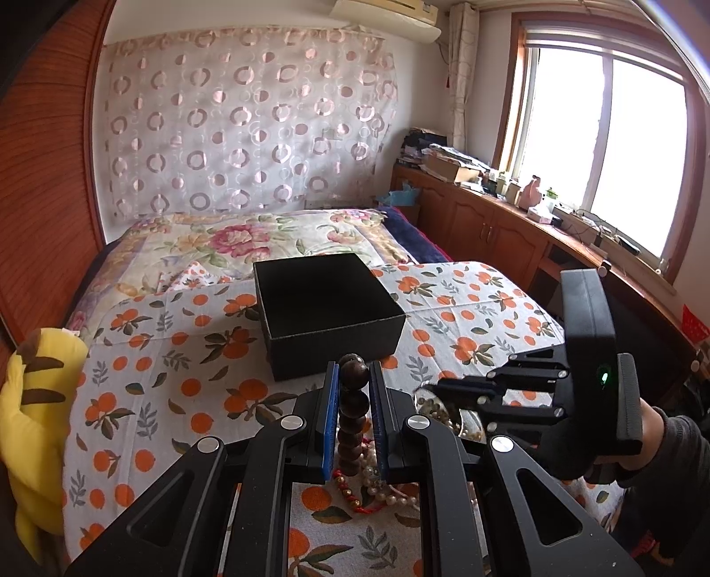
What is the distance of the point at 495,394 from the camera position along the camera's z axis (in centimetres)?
18.4

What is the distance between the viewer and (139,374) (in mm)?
209

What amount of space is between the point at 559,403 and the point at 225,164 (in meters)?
2.138

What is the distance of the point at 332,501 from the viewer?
15.9cm

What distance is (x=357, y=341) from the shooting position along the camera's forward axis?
9.71 inches

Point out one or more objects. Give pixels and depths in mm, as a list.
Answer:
- box (330,310): 326 mm

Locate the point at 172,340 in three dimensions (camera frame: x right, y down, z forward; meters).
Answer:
(-0.204, 0.043, 0.256)

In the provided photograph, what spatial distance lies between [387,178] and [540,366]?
2332 millimetres

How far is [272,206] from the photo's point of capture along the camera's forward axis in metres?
1.996

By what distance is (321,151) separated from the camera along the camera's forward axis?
6.127 feet

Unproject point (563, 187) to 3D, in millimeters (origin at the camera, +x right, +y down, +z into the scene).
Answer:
(1380, -757, 1293)

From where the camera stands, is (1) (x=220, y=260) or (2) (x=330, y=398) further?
(1) (x=220, y=260)

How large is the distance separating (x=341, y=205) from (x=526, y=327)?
79.93 inches

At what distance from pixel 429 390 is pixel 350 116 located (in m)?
2.150

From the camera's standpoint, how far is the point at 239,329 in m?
0.287

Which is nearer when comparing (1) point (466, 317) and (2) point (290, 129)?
(1) point (466, 317)

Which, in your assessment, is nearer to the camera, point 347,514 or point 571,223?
point 347,514

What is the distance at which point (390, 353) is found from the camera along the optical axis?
11.11 inches
